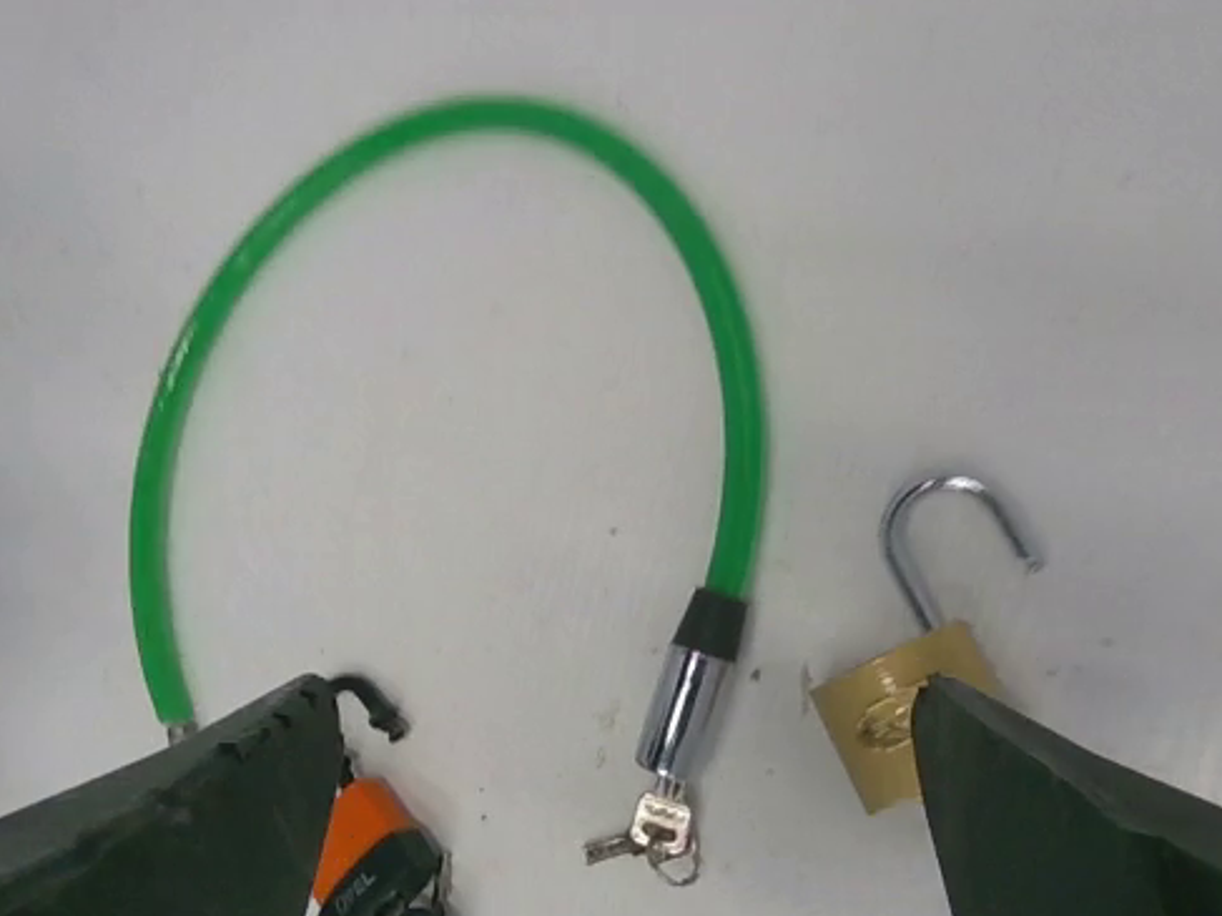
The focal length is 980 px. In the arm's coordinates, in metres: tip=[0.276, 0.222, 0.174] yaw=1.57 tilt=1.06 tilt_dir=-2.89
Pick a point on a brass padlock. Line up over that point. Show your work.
Brass padlock: pixel (866, 703)
Going straight down, the gripper lands at: (839, 701)
Gap right in the picture ≈ 0.007 m
Gap up in the picture ≈ -0.001 m
Picture right, in the arm's axes = (cos(yaw), sin(yaw)) = (cos(1.57), sin(1.57)) = (0.001, 1.000)
Picture up, in the arm's axes = (-sin(yaw), cos(yaw)) = (-1.000, 0.001)
Move = gap right · picture right + gap up · picture up = 0.007 · (0.001, 1.000) + (-0.001) · (-1.000, 0.001) = (0.001, 0.007) m
Target = tip + move = (0.276, 0.222) + (0.001, 0.007) = (0.277, 0.229) m
Distance to move = √(0.001² + 0.007²) = 0.007 m
Lined up to begin with (within 0.02 m)? 0.007 < 0.02, so yes
